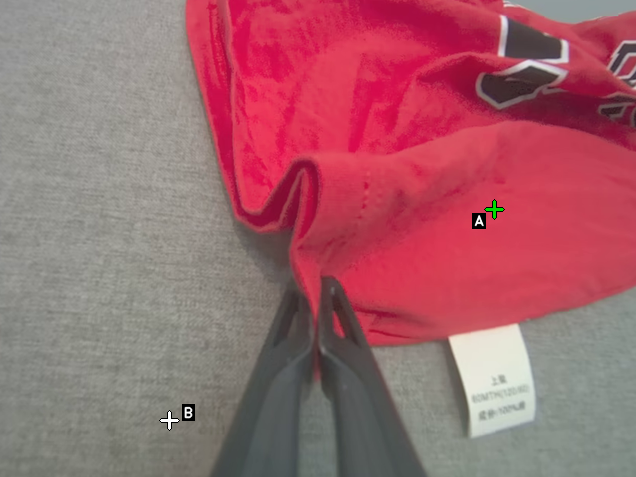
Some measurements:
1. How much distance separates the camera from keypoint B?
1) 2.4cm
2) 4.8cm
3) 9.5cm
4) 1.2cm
3
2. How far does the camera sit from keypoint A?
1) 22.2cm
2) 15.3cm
2
